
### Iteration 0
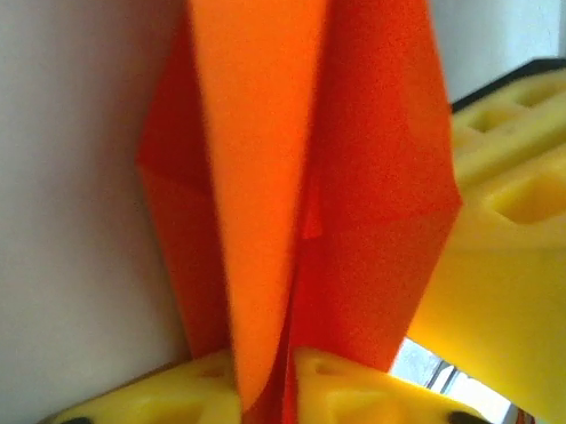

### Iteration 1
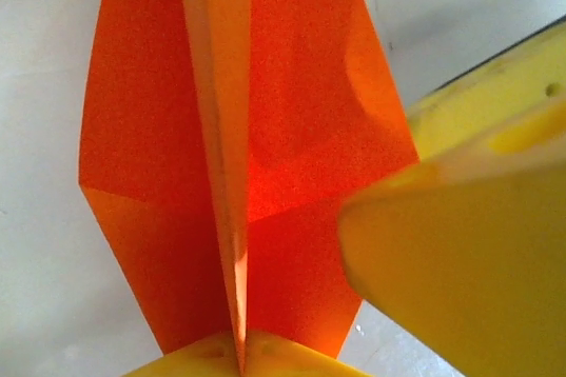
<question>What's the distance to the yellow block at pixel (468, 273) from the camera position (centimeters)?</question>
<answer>4.9</answer>
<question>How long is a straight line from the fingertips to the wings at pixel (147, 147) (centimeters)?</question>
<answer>5.0</answer>
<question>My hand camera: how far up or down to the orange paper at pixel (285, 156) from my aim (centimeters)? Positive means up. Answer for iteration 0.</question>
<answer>4.9</answer>
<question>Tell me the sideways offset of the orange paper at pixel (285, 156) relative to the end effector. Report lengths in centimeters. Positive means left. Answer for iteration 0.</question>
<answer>-0.2</answer>
